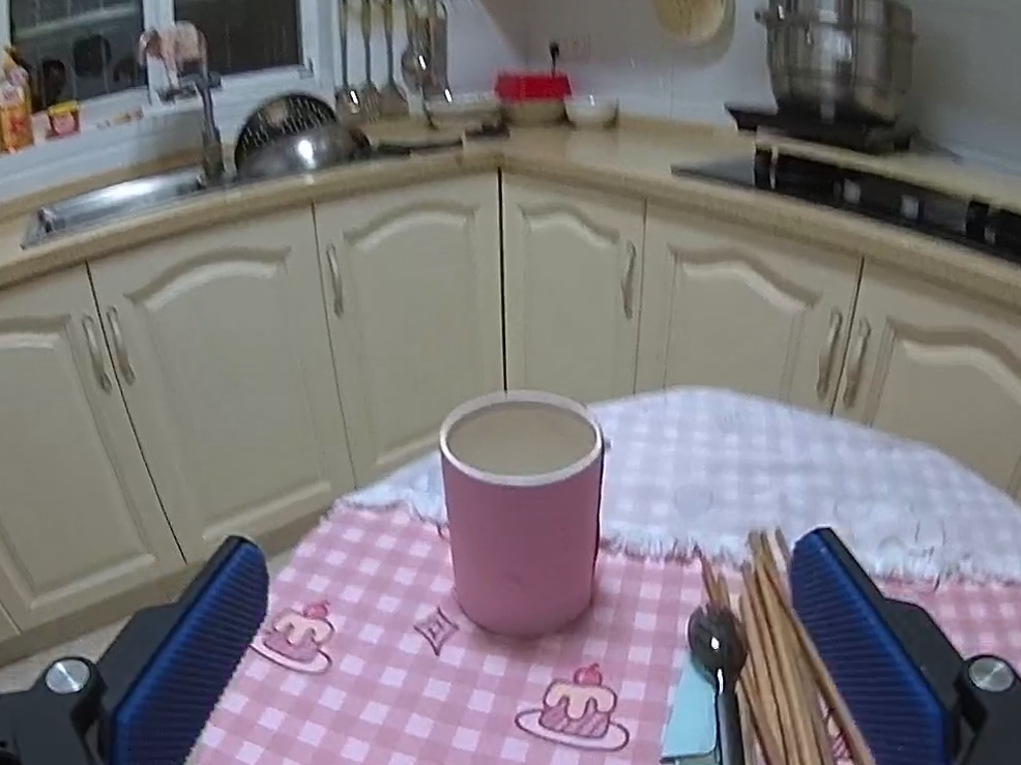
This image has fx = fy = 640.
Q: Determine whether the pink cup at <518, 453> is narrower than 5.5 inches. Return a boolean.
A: true
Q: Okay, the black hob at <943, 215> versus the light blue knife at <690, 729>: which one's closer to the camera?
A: the light blue knife
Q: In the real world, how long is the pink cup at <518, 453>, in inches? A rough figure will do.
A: ~5 inches
